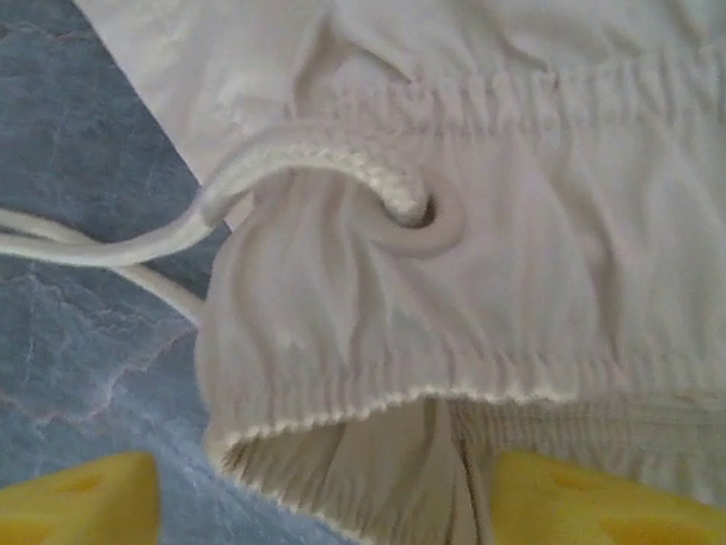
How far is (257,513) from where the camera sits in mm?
162

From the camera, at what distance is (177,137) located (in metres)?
0.170

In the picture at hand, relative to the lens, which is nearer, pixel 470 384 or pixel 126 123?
pixel 470 384

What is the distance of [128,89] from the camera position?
173 mm

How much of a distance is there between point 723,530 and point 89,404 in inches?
6.11

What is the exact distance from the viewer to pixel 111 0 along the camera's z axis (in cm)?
17.5

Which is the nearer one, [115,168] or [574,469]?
[574,469]

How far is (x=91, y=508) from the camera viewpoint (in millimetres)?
70

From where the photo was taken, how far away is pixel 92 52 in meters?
0.175

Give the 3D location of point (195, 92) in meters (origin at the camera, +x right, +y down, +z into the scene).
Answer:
(-0.049, -0.052, 0.170)

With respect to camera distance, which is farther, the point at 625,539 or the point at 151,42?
the point at 151,42

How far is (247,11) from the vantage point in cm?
17.0

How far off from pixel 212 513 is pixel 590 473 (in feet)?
0.375

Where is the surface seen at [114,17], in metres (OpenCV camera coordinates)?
(-0.075, -0.077, 0.174)

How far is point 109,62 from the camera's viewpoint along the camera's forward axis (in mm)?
174

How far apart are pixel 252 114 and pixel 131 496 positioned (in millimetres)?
116
